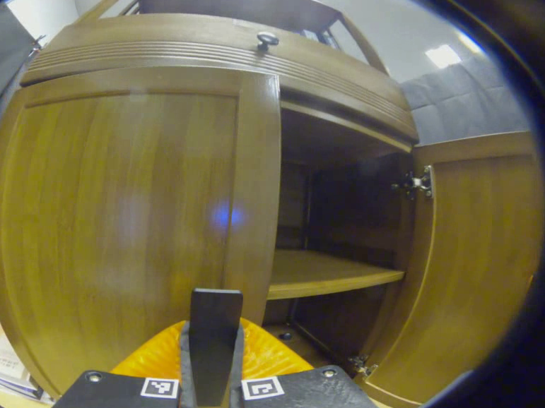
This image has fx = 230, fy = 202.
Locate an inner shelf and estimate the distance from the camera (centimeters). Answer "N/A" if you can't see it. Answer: x=322, y=272, 32 cm
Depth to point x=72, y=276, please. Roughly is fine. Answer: Approx. 11 cm
